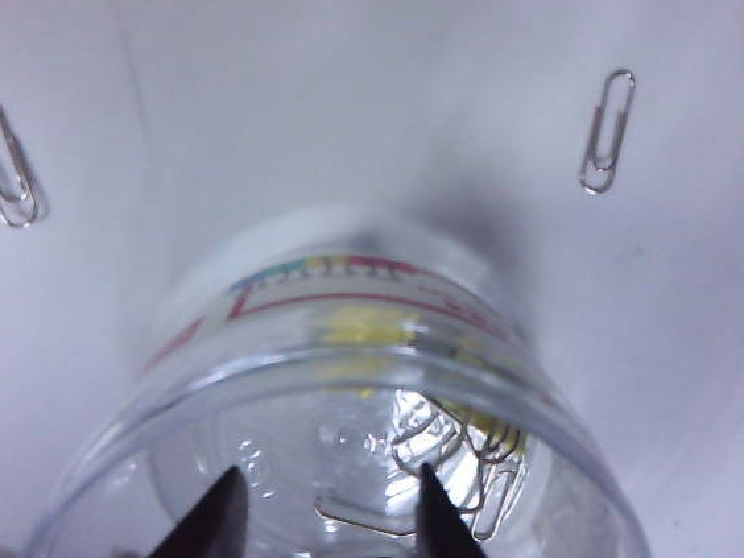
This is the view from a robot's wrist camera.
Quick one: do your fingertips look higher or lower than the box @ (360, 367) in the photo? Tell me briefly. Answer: The fingertips are lower in the photo.
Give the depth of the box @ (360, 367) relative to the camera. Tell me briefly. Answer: From where the picture was taken, the box @ (360, 367) is about 14.4 centimetres away.
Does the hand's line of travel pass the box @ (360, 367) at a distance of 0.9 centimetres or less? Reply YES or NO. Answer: NO
